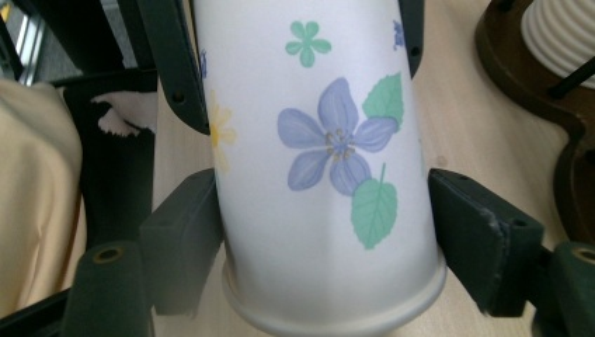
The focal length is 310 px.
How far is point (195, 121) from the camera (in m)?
0.080
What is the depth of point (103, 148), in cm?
23.6
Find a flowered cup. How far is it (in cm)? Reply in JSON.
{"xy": [333, 270], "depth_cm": 5.8}
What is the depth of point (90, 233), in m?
0.202
